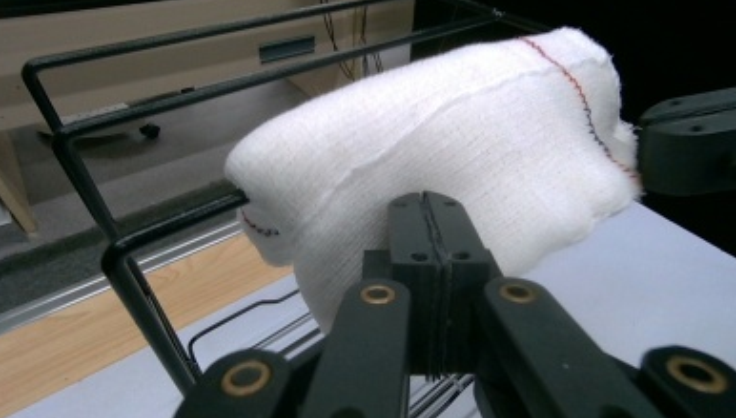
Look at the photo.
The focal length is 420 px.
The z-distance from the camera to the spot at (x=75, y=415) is 30.6 centimeters.
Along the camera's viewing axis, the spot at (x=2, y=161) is 127.5 centimeters out.
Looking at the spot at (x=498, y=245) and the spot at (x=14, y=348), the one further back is the spot at (x=14, y=348).
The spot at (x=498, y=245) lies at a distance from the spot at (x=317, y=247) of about 5.5 centimeters.
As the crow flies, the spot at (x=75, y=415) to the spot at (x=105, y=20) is 111.5 centimeters.
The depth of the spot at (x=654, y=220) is 49.9 centimeters.
